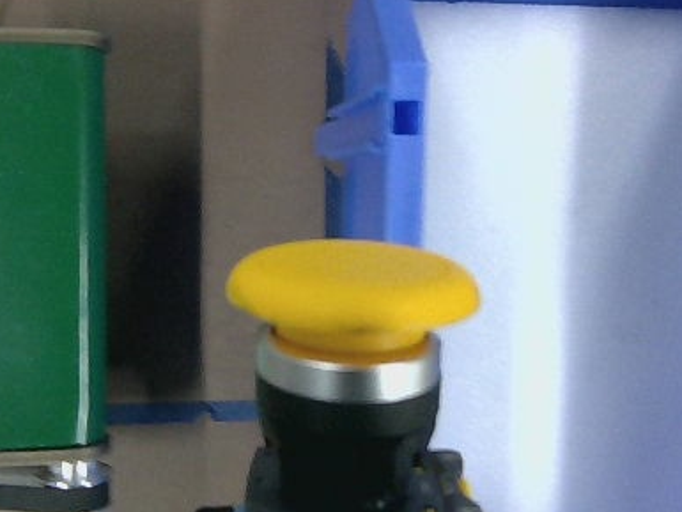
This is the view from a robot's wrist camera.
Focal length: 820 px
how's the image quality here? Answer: it's a bit soft and grainy, with a bright glare streak down the pale area on the right.
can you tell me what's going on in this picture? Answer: a black and silver device with a round yellow top sticks up in front of a green tin on the left and a blue-edged container with a pale inside on the right.
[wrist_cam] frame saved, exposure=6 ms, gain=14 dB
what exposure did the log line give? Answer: 6 ms
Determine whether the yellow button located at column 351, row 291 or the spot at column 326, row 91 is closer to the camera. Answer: The yellow button located at column 351, row 291 is the nearer one.
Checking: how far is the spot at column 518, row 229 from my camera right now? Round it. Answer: The depth is 37 centimeters.
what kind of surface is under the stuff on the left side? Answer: it's a plain brown surface with a strip of blue across it.
